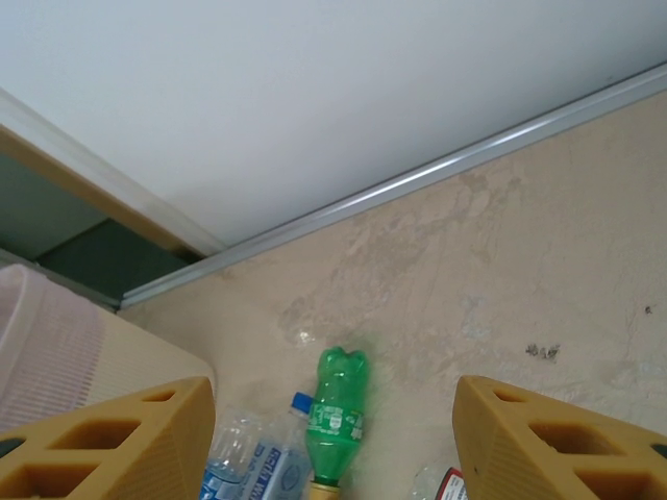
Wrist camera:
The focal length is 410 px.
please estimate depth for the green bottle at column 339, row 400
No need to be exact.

447mm

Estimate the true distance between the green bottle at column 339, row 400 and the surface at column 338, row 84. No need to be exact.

414mm

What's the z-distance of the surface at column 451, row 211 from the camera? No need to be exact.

555mm

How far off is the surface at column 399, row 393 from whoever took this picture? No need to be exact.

471mm

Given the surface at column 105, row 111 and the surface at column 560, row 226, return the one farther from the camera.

the surface at column 105, row 111

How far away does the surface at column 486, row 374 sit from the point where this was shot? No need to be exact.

431mm

